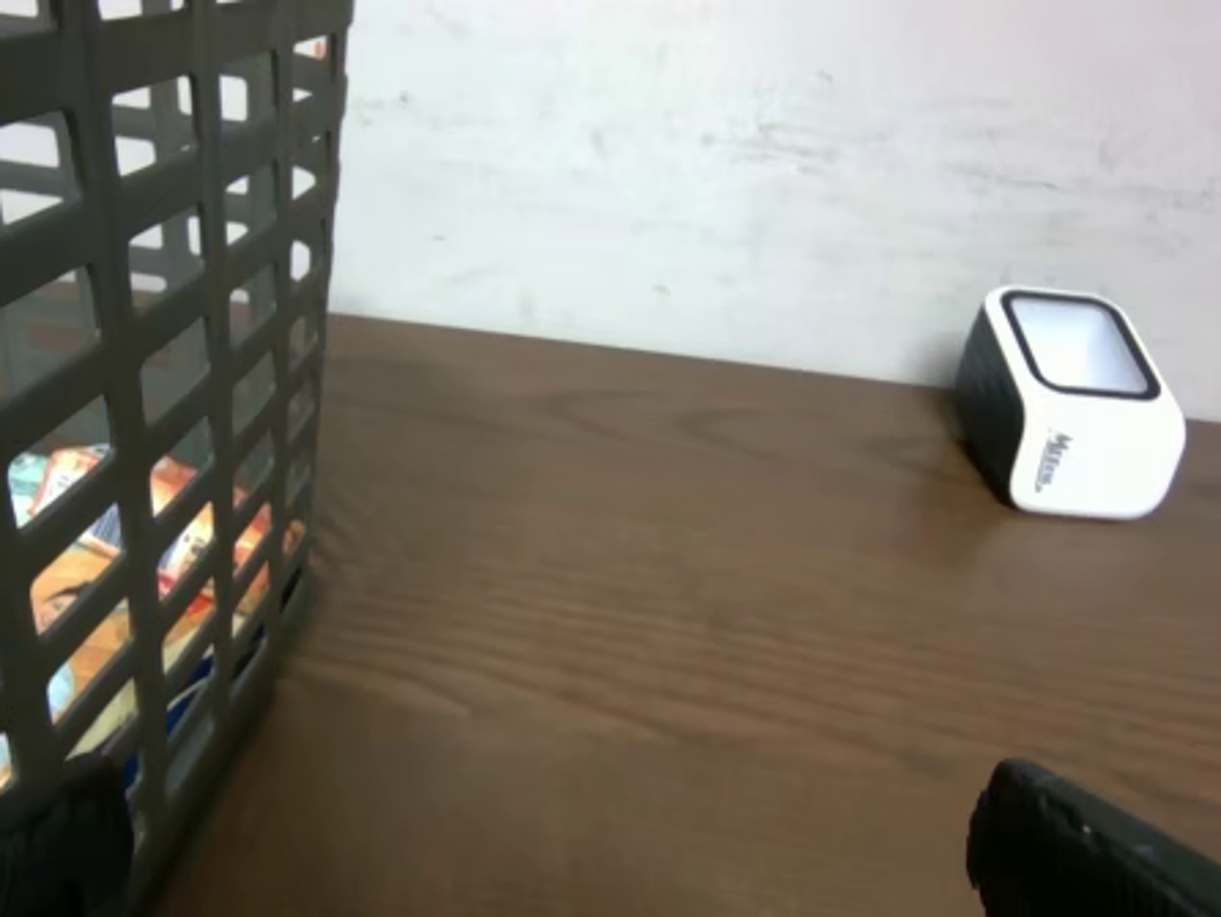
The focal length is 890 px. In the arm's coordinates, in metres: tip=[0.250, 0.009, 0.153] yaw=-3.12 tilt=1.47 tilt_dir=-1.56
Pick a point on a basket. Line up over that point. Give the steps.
Basket: pixel (23, 411)
Spot straight below the gripper: below the picture
Error right in the picture ~ -0.076 m
Error up in the picture ~ 0.049 m
Picture right, in the arm's axes = (cos(yaw), sin(yaw)) = (cos(-3.12), sin(-3.12)) = (-1.000, -0.022)
Picture up, in the arm's axes = (-sin(yaw), cos(yaw)) = (0.022, -1.000)
Move = error right * picture right + error up * picture up = -0.076 * (-1.000, -0.022) + 0.049 * (0.022, -1.000) = (0.077, -0.047) m
Target = tip + move = (0.250, 0.009) + (0.077, -0.047) = (0.327, -0.038) m
Distance to move = sqrt(0.077**2 + (-0.047)**2) = 0.090 m
Lined up already (within 0.02 m)? 0.090 >= 0.02, so no
